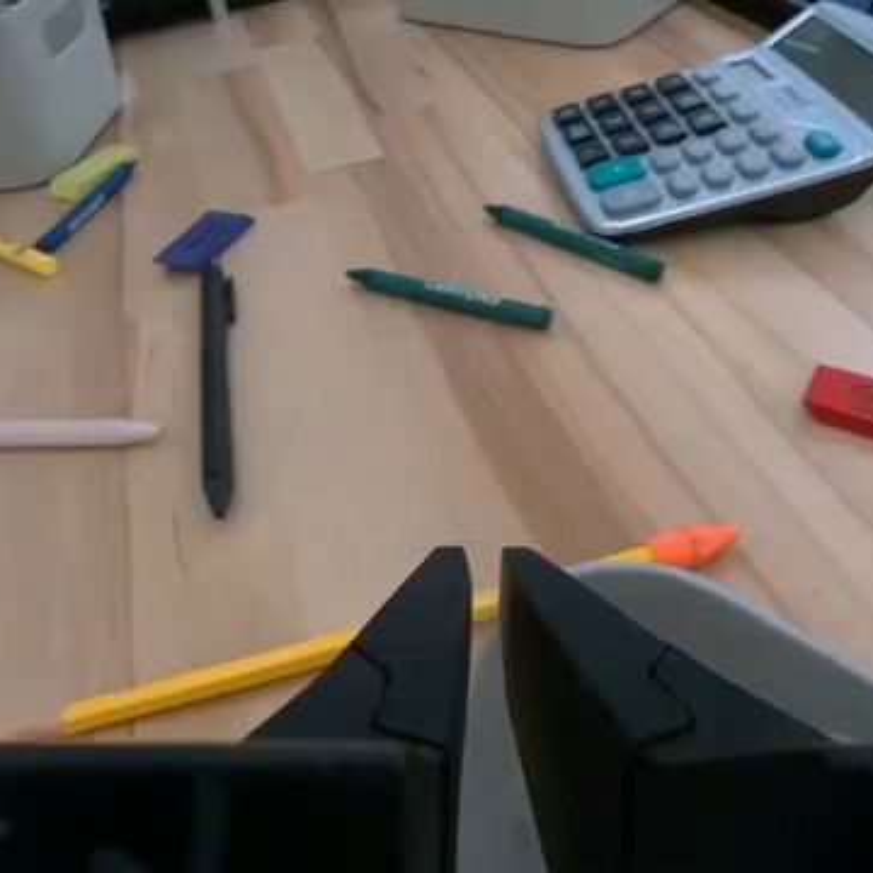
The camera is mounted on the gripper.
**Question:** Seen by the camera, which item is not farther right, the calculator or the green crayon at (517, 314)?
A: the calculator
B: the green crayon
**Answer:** B

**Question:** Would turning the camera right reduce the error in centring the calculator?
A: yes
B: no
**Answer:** A

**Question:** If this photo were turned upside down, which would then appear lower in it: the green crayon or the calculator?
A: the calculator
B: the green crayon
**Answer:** A

